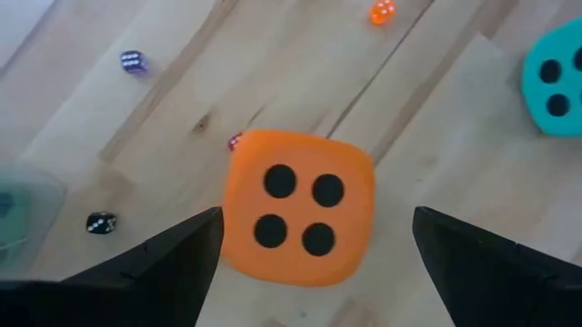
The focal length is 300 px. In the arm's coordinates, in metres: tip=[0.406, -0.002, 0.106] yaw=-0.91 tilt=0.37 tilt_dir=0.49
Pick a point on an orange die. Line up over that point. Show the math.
Orange die: pixel (298, 208)
Spot straight below the gripper: (308, 204)
Gap right in the picture: about -0.005 m
Gap up in the picture: about -0.001 m
Picture right, in the arm's axes = (cos(yaw), sin(yaw)) = (cos(-0.91), sin(-0.91)) = (0.614, -0.790)
Picture up, in the arm's axes = (-sin(yaw), cos(yaw)) = (0.790, 0.614)
Move = gap right * picture right + gap up * picture up = -0.005 * (0.614, -0.790) + (-0.001) * (0.790, 0.614) = (-0.004, 0.003) m
Goal = tip + move = (0.406, -0.002) + (-0.004, 0.003) = (0.402, 0.001) m
Length of the move = sqrt((-0.004)^2 + 0.003^2) = 0.005 m
Lined up before the move (within 0.02 m)? 0.005 < 0.02, so yes
